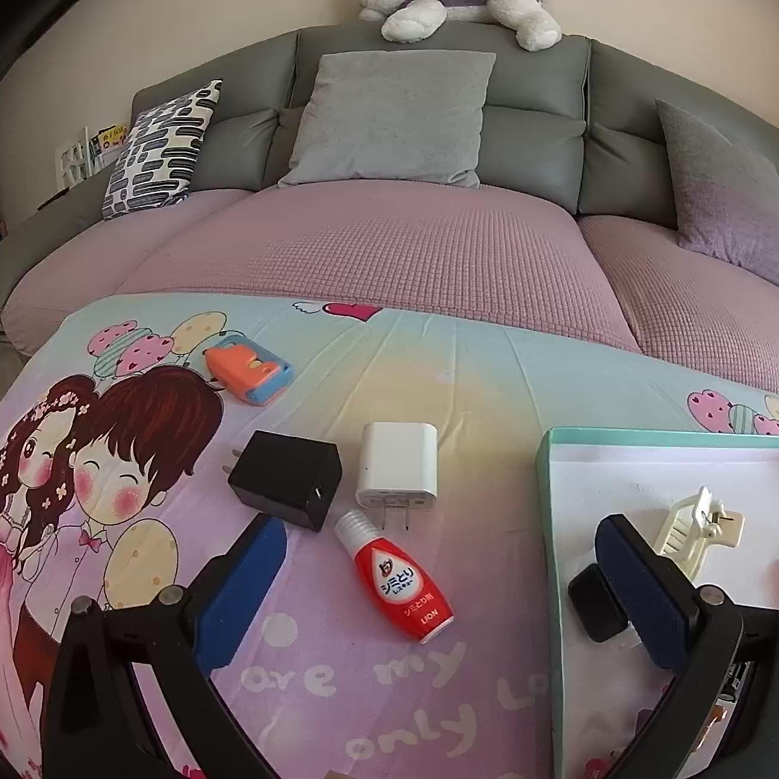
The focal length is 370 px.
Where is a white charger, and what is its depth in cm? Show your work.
Location: (398, 453)
Opposite edges: (396, 507), (398, 422)
Apparent size = √((398 − 396)² + (507 − 422)²) = 85 px
Real size ≈ 4.6 cm
Distance = focal length × real size ÷ apparent size = 370 × 4.6 ÷ 85 = 20.0 cm
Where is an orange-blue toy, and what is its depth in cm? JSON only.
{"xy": [251, 371], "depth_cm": 23.0}
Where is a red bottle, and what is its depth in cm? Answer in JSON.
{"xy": [401, 588], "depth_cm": 15.1}
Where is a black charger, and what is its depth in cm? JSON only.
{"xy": [288, 477], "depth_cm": 17.2}
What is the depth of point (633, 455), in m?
0.210
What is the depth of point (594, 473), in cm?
21.1
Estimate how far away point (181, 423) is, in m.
0.214
